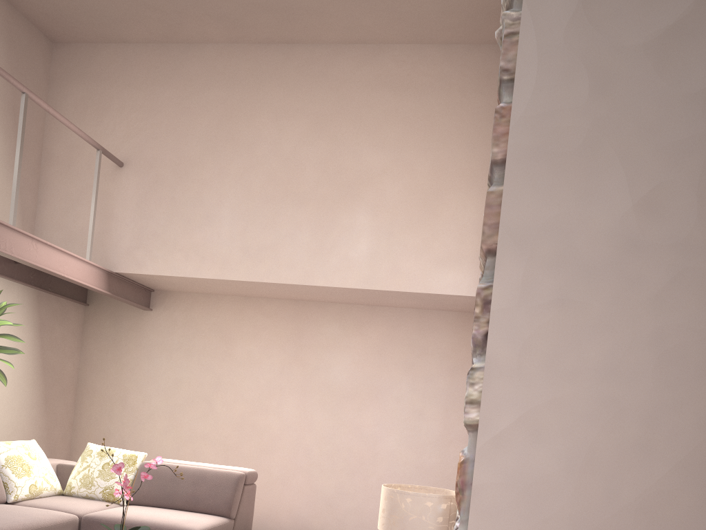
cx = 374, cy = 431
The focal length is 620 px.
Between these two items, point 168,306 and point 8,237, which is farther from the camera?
point 168,306

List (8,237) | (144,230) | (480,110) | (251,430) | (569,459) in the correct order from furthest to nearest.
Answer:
1. (251,430)
2. (144,230)
3. (480,110)
4. (8,237)
5. (569,459)

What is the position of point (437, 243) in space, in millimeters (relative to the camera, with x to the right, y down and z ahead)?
(513, -1526, 5071)

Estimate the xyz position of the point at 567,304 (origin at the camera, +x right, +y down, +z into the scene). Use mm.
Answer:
(157, -104, 508)

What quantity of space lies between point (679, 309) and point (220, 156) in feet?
18.4

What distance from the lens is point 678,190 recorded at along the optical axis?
0.49 metres

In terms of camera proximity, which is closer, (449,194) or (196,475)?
(196,475)

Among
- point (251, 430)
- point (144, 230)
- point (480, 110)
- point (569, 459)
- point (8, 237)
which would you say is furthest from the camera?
point (251, 430)

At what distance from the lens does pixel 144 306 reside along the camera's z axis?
6.11 m

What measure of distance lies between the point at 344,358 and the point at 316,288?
801mm

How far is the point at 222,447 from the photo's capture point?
239 inches

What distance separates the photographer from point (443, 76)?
5.07m

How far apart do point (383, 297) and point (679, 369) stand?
198 inches

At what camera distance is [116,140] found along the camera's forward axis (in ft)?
18.2

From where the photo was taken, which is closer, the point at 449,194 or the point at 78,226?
the point at 449,194

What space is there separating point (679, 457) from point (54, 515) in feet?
12.9

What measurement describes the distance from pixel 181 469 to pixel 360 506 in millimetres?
1894

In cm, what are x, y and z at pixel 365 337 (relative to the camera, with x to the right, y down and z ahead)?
(-9, -89, 585)

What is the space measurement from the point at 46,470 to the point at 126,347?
2.21 meters

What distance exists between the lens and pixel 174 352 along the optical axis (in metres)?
6.16

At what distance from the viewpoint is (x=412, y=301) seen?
17.9 ft

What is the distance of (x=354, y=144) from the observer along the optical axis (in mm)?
5190

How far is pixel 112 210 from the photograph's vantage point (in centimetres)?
554
